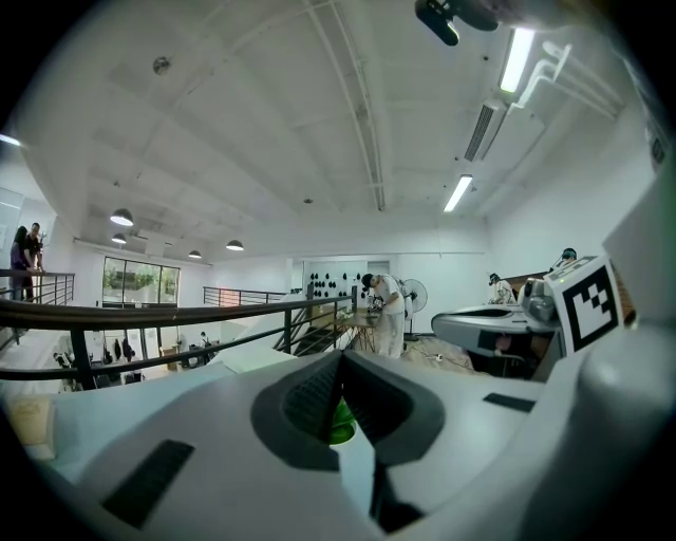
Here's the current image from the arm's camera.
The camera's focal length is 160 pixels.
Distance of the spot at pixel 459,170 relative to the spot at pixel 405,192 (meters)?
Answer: 1.291
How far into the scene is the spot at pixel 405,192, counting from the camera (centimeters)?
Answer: 330.0
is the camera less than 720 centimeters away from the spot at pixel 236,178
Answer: Yes.
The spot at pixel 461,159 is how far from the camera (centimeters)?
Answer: 197.3
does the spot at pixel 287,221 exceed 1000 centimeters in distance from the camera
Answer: No.
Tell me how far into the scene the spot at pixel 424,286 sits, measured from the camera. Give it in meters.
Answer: 3.427
